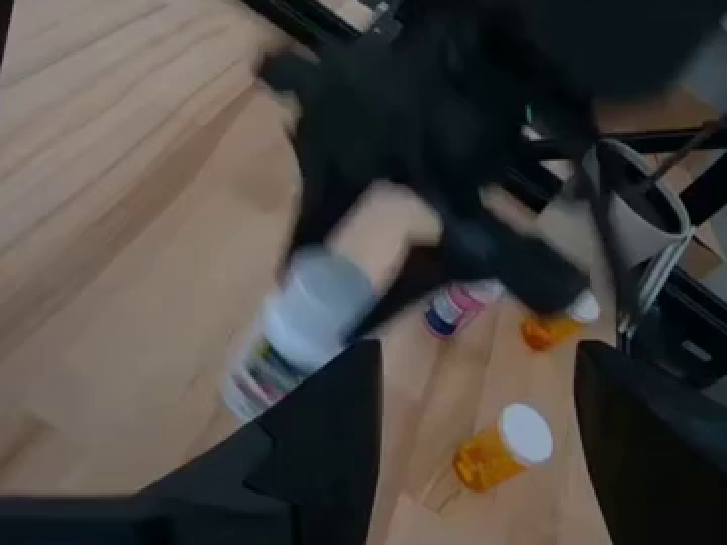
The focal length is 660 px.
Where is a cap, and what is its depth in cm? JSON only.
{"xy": [522, 424], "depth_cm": 46.9}
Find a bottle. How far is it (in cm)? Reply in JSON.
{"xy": [324, 297], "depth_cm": 29.9}
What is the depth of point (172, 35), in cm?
62.7
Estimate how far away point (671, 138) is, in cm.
72.6
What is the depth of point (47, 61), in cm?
51.7
